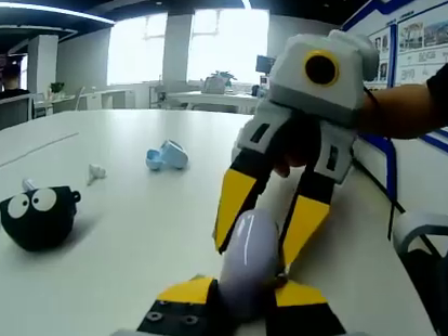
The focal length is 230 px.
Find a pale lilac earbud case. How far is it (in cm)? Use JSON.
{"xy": [249, 261], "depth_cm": 9.1}
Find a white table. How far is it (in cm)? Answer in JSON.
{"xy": [105, 256], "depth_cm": 12.9}
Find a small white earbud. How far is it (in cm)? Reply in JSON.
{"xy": [95, 171], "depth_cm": 23.2}
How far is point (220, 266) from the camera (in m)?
0.139
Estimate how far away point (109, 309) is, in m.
0.092
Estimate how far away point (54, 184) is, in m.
0.209
